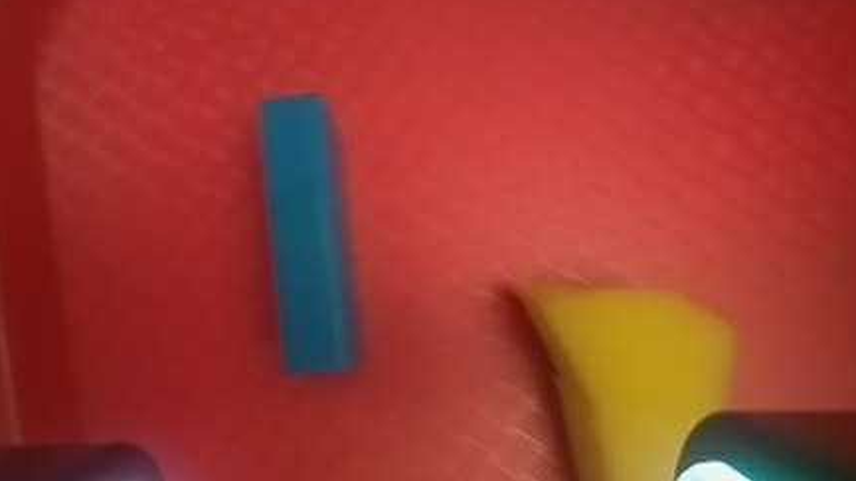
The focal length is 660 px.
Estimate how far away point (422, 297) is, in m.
0.171
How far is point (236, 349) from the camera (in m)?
0.168
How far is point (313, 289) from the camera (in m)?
0.143
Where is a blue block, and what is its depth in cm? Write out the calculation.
Location: (299, 141)
Opposite edges: (292, 98), (323, 373)
Apparent size = sqrt((323 - 292)**2 + (373 - 98)**2) = 277 px
Real size ~ 6.2 cm
Distance = focal length * real size / apparent size = 660 * 6.2 / 277 = 14.8 cm
